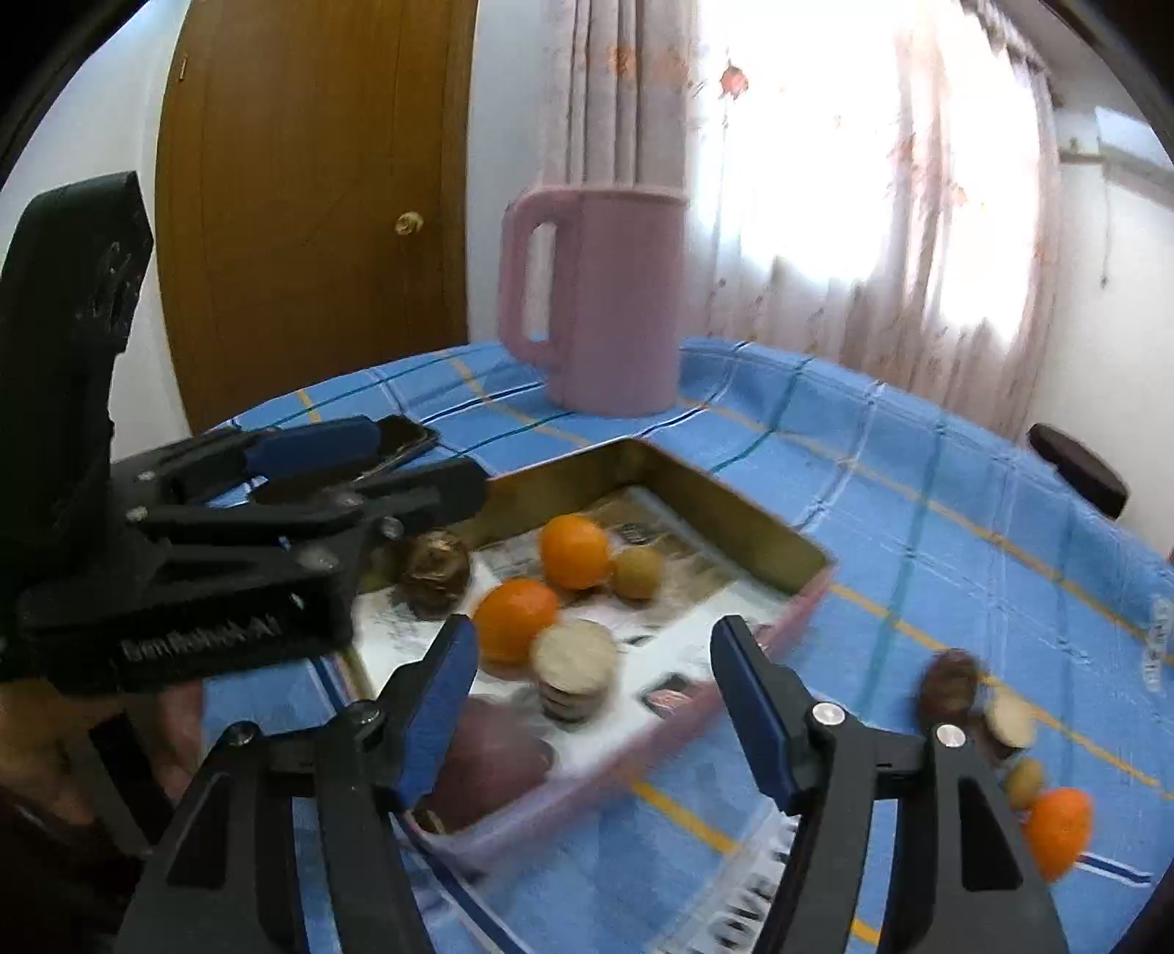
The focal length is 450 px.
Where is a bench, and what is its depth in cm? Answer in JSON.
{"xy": [918, 529], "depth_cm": 27.5}
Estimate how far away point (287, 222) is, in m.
0.658
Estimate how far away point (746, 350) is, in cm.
45.0
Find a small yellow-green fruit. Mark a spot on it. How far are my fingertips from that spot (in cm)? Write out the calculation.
Where the fingertips would meet: at (595, 629), depth ≈ 12.9 cm
Small yellow-green fruit: at (639, 573), depth ≈ 21.5 cm
Ahead = object depth − fingertip depth = 21.5 − 12.9 = 8.6 cm
Right of the fingertips ≈ 2.2 cm
Down from the fingertips ≈ -0.4 cm
Total distance = √(ahead² + right² + down²) = √(8.6² + 2.2² + (-0.4)²) = 8.9 cm
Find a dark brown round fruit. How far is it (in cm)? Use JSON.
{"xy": [435, 569], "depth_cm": 19.9}
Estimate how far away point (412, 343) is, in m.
0.972
